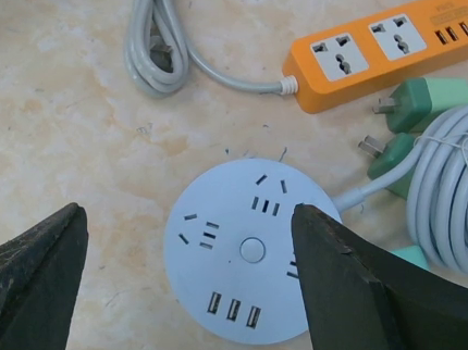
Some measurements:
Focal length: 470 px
> If a perception system reported the orange socket strip's side relative to the gripper in the camera view with left and right swapped by a bug, which side would it report, right or left?
Left
> To close the horizontal gap between the orange socket strip and the gripper by moving only the gripper, should it be shifted left or right?
Right
> If the items were listed from top to bottom as they appear in the image, would the orange socket strip come before the round white socket?
Yes
